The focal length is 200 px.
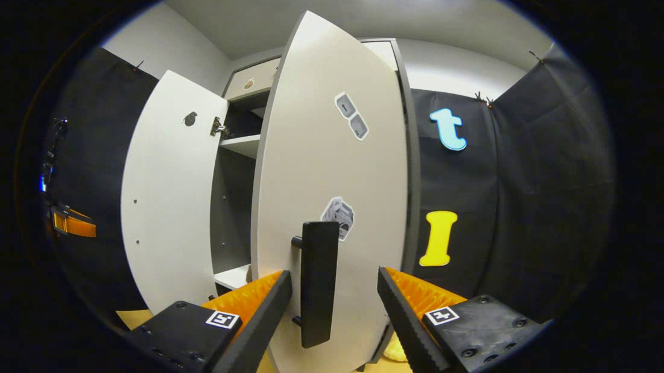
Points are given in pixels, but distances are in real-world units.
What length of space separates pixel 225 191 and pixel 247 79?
42.0 centimetres

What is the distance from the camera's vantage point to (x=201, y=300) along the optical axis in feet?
1.15

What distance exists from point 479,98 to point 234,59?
281.7cm

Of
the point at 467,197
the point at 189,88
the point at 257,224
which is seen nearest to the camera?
the point at 257,224

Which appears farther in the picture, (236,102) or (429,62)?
(429,62)

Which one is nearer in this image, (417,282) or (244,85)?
(417,282)

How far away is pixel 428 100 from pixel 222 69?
95.04 inches

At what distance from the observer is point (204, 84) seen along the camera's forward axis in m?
1.56

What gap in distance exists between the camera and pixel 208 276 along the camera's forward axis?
0.41 metres

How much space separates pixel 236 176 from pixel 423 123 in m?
0.92

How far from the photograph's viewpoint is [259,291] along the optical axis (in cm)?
10.0

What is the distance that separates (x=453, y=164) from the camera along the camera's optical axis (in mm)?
824

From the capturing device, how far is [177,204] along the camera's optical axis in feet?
1.14

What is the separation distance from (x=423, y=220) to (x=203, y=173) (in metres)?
0.92

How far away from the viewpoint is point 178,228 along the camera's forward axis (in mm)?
344

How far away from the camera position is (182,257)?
338mm

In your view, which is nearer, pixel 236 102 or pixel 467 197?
pixel 236 102

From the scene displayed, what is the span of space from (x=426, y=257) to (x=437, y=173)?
47.6 centimetres

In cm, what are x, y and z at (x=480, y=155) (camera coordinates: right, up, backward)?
(78.4, 18.5, -77.6)

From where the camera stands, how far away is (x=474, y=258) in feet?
2.39

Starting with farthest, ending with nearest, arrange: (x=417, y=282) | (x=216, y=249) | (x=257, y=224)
1. (x=216, y=249)
2. (x=257, y=224)
3. (x=417, y=282)

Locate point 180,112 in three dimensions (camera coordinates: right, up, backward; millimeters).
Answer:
(-378, 209, -331)

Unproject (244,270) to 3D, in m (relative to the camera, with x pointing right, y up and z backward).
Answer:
(-0.289, -0.319, -0.535)
